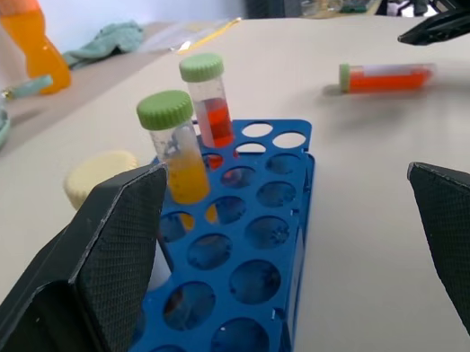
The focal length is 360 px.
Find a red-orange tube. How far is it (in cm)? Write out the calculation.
Location: (387, 76)
Edge pixels: (340, 79), (430, 79)
Span in pixels = 430 - 340 = 90 px
Physical span ≈ 10.7 cm
Distance = focal length · physical span / span in pixels = 360 · 10.7 / 90 = 42.8 cm
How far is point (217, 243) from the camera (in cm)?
21.4
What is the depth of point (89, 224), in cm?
6.5
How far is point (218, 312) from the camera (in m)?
0.172
